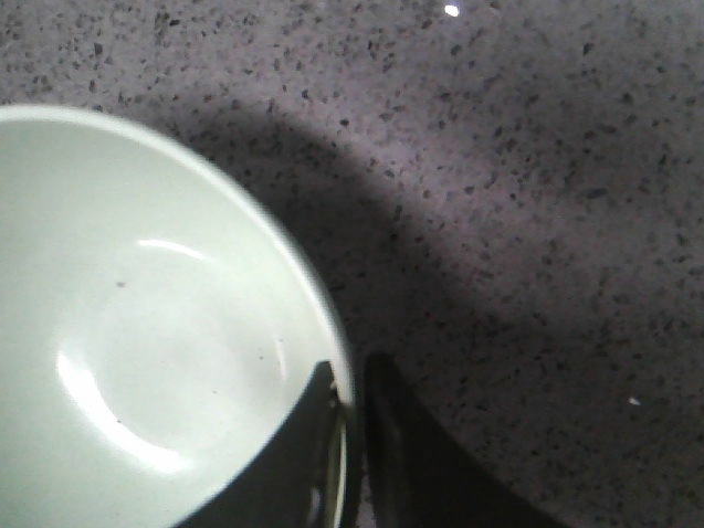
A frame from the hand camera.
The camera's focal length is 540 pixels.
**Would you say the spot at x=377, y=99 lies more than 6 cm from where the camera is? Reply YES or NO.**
YES

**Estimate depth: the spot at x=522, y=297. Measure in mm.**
147 mm

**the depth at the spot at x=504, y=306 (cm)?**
14.8 cm

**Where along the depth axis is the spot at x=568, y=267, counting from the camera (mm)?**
144 mm

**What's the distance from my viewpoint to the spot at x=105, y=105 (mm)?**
164 mm

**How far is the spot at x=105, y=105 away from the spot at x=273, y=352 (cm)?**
9.0 cm

